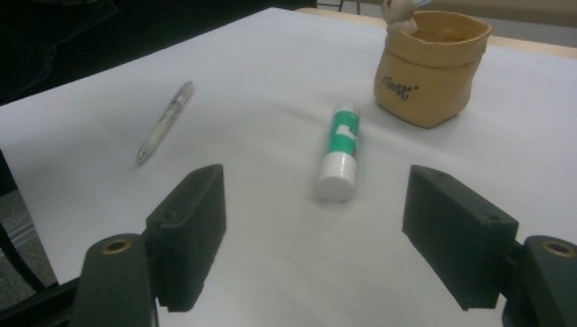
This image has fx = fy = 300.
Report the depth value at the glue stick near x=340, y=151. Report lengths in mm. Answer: 214 millimetres.
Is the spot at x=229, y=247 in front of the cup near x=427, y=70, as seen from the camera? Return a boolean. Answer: True
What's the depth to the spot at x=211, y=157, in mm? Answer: 264 millimetres.
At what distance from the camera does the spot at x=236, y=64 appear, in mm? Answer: 410 millimetres.
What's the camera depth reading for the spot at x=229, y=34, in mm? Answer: 506 millimetres.
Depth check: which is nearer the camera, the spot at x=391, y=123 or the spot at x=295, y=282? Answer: The spot at x=295, y=282.
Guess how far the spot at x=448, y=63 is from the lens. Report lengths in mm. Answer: 223 millimetres.
